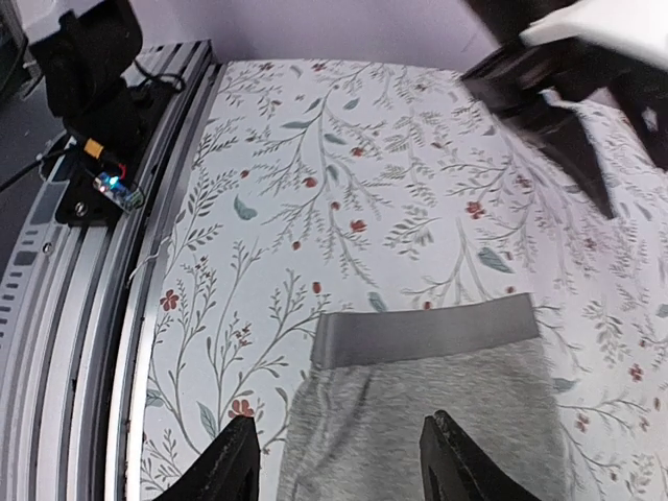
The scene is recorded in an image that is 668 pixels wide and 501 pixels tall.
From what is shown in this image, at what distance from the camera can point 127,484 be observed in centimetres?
17.6

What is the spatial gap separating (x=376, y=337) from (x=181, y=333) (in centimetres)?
13.0

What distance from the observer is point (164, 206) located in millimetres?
282

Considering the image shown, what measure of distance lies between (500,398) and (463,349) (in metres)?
0.042

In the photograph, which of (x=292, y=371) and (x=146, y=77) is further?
(x=146, y=77)

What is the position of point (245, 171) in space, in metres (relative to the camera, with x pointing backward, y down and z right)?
(-0.295, -0.065, -0.077)

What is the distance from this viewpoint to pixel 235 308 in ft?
0.759

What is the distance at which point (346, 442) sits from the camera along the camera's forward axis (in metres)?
0.190

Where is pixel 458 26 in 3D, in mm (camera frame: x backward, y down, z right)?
(-408, -307, 171)

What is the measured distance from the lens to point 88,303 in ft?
0.731

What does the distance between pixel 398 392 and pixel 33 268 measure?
308 mm

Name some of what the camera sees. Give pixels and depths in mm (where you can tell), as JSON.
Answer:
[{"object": "soft grey cloth briefs", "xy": [418, 418]}, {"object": "floral tabletop", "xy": [314, 157], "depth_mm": 307}]

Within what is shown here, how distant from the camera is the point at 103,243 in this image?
0.250 metres

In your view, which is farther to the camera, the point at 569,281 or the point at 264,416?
the point at 569,281

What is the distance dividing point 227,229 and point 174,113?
0.587 ft

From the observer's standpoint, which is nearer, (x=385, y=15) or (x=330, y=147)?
(x=330, y=147)

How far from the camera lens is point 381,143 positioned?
0.322 m

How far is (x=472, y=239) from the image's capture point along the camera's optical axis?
27.1cm
